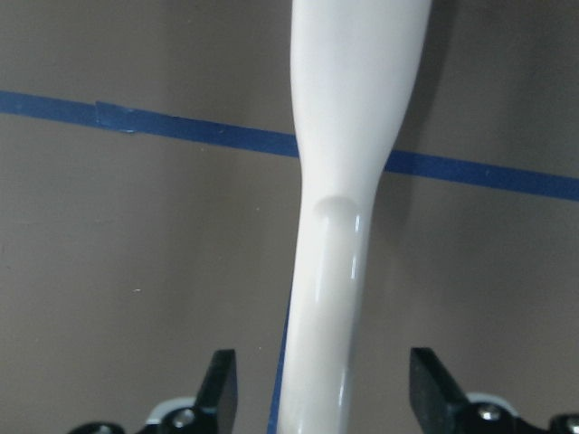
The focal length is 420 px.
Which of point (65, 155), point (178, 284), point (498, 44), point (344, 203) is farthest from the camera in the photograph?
point (178, 284)

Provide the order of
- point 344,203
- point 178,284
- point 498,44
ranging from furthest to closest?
point 178,284, point 498,44, point 344,203

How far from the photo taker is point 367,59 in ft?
0.375

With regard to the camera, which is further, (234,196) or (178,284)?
(178,284)

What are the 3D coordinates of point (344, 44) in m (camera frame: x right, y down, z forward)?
(0.013, -0.045, 0.112)

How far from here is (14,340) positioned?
0.235m

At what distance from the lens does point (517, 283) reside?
20.1cm

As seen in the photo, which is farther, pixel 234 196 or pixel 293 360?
pixel 234 196

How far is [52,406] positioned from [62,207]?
13.5cm

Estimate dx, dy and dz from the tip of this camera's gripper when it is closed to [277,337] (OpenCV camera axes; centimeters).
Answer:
(-2.0, 0.6, 6.2)

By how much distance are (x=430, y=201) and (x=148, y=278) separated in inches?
5.64

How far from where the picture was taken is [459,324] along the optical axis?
0.212 m

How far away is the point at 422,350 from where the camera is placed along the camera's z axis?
5.53 inches

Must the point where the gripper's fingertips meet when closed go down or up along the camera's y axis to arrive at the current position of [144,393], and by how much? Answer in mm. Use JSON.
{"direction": "down", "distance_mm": 45}

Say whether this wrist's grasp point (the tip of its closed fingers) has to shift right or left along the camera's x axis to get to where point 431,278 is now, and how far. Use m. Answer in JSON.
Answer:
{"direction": "right", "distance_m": 0.055}

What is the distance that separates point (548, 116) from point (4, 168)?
0.243 meters

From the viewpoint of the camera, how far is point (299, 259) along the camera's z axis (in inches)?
5.41

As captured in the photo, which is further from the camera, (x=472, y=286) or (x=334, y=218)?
(x=472, y=286)

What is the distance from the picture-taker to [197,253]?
0.206 m

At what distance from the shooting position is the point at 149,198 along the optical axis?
0.197m

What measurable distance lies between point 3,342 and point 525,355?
0.286 m

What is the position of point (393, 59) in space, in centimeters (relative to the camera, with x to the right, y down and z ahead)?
(2.8, -4.3, 11.7)

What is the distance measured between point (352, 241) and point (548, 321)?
0.140 m

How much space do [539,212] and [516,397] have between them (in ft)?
0.356

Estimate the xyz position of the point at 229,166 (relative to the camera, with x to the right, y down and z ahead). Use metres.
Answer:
(-0.030, -0.021, 0.188)

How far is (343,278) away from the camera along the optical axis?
13.2 centimetres

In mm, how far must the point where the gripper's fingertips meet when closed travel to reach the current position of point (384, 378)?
83
